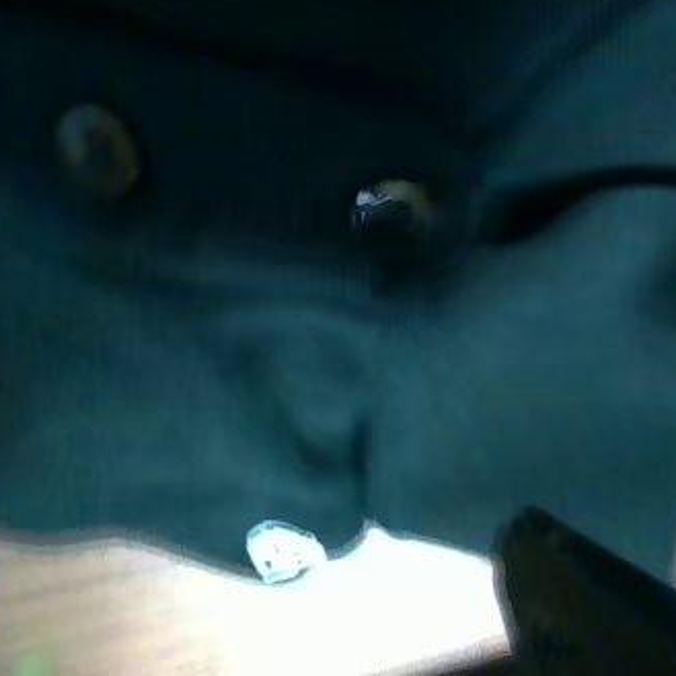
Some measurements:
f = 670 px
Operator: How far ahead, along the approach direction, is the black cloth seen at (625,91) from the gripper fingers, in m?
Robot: Approximately 0.060 meters.
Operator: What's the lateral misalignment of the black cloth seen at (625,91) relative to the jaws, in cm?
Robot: Right: 7.3 centimeters.
